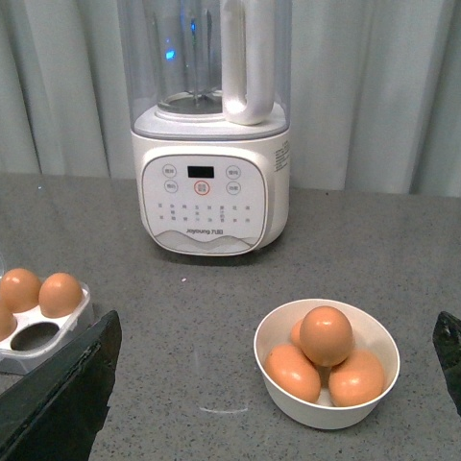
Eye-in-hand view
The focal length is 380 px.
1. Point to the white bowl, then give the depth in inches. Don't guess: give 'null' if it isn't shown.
(382, 394), 11.2 in
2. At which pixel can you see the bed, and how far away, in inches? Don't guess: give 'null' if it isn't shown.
null
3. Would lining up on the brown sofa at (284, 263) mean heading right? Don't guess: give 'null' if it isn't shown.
null
